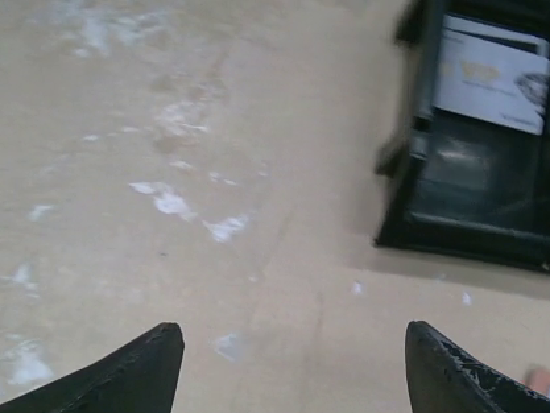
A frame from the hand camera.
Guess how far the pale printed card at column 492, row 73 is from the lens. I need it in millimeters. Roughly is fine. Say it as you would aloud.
Three hundred thirty-two millimetres.
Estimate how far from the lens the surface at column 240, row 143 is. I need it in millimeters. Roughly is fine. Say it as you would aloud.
Three hundred twenty-three millimetres.
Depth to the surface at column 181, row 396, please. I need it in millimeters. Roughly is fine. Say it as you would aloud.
Two hundred ninety-four millimetres.
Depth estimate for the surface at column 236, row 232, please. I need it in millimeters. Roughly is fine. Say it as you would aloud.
Three hundred thirteen millimetres.
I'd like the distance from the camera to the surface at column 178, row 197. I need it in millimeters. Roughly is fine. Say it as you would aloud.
Three hundred fourteen millimetres.
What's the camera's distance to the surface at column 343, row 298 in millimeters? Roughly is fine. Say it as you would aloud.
Three hundred nine millimetres.
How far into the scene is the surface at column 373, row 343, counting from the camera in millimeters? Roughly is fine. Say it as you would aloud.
Three hundred five millimetres.
